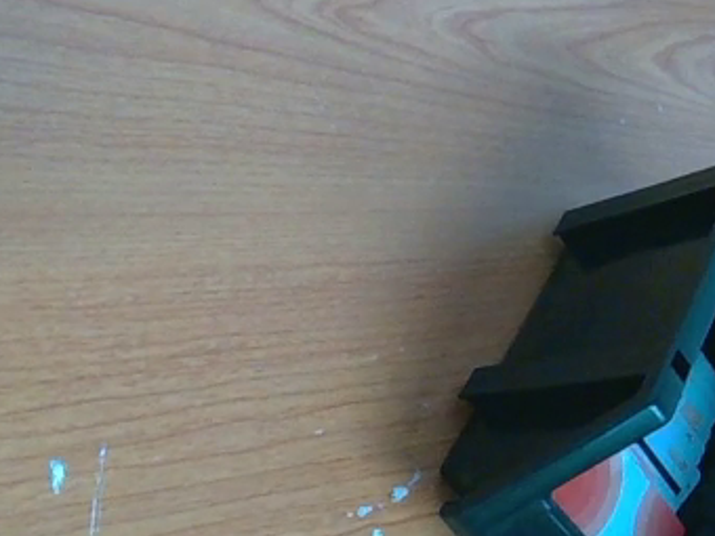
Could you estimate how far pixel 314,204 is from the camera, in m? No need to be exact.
Roughly 0.27m.

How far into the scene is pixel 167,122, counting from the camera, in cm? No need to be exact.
Roughly 24cm.

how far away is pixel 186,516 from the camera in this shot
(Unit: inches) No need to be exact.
Roughly 8in.

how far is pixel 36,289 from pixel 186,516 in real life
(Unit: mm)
Roughly 73mm.

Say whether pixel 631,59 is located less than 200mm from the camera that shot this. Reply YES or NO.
NO.

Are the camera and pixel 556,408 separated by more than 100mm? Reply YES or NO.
YES.

